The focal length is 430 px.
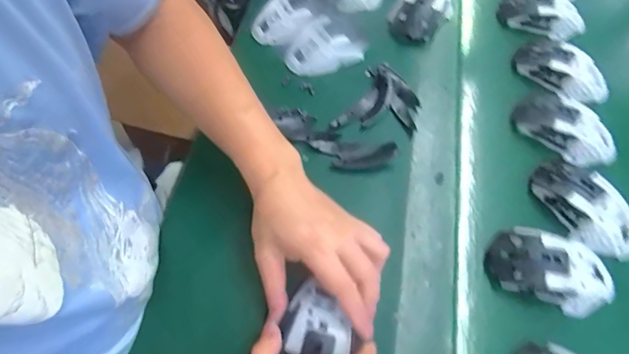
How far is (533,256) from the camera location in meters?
0.409

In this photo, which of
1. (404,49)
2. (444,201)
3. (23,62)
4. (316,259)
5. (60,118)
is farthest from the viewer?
(404,49)

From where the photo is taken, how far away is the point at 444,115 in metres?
0.531

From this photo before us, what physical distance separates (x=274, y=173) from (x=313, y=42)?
231 millimetres

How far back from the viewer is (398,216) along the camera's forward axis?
44.8cm

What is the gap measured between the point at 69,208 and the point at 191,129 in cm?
45.1

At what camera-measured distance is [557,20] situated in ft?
1.895

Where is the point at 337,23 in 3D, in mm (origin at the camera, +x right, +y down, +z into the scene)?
(31, -203, 556)

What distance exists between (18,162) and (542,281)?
429mm

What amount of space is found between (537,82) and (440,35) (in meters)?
0.141

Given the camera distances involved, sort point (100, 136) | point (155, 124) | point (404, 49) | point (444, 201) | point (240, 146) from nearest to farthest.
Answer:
point (100, 136)
point (240, 146)
point (444, 201)
point (404, 49)
point (155, 124)

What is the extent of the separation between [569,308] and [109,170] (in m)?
0.434

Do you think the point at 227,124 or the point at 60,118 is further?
the point at 227,124

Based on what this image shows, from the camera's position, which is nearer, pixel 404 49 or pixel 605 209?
pixel 605 209

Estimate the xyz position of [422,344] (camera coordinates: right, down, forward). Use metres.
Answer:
(0.097, 0.151, 0.395)

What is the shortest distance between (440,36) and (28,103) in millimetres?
508

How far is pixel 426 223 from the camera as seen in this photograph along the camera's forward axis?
444 mm

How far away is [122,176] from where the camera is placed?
1.218 feet

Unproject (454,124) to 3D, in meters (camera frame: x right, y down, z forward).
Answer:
(0.174, -0.066, 0.533)

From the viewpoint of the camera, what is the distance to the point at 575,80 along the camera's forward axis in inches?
20.83

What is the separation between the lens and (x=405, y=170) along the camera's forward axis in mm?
467

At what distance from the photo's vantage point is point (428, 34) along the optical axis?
57.4 cm

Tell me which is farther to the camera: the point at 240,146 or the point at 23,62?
the point at 240,146
